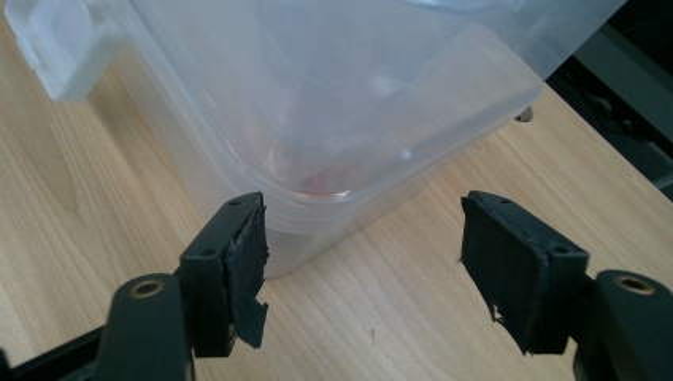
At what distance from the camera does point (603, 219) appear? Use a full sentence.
Point (603, 219) is at a depth of 329 millimetres.
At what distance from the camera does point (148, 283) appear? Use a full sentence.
Point (148, 283) is at a depth of 66 millimetres.
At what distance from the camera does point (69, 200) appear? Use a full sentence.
Point (69, 200) is at a depth of 191 millimetres.
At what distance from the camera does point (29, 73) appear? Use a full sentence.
Point (29, 73) is at a depth of 219 millimetres.
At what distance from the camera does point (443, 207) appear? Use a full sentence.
Point (443, 207) is at a depth of 274 millimetres.
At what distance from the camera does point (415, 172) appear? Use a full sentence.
Point (415, 172) is at a depth of 166 millimetres.
